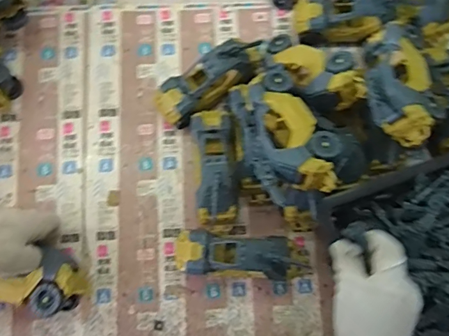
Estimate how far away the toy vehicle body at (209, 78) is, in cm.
67.3
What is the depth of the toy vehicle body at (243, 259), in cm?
60.8
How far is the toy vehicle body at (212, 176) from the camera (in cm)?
63.5
